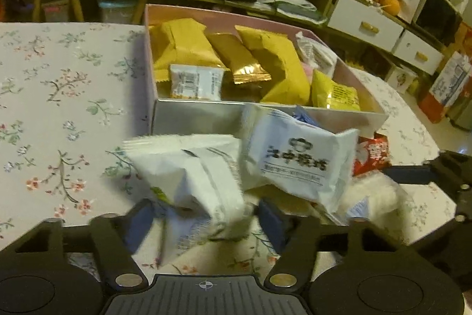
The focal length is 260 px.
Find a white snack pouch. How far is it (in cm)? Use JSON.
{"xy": [309, 161], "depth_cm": 16.2}
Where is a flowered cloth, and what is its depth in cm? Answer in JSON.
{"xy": [31, 111], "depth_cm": 19.9}
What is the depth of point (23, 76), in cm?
22.8
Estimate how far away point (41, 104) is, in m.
0.208
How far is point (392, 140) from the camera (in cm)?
29.7
